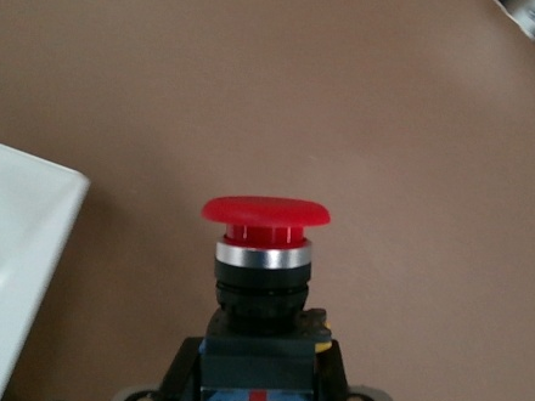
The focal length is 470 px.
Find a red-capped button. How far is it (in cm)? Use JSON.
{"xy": [260, 221], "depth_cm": 13.6}
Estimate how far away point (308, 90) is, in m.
0.44
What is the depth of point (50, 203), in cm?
27.9
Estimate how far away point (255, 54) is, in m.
0.44
